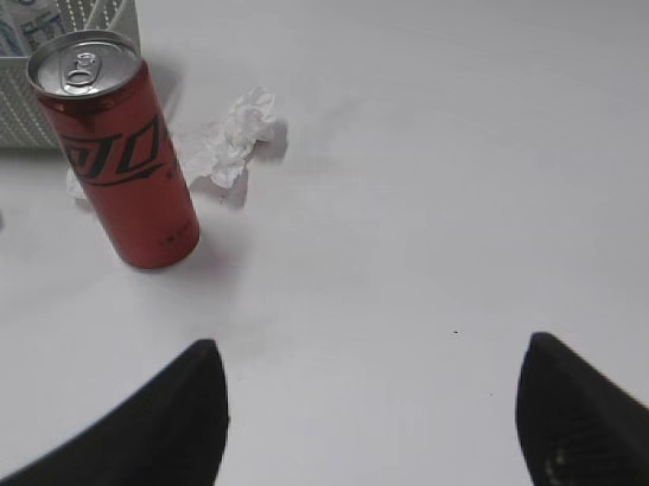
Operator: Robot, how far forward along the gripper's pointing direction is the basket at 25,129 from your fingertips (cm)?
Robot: 32.2 cm
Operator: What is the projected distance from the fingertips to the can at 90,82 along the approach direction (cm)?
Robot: 19.1 cm
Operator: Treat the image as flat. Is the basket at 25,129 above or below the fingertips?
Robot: above
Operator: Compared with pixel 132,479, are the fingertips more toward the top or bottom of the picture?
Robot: top
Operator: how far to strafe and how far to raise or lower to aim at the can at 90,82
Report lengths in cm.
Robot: 13.1 cm to the left; 3.6 cm up
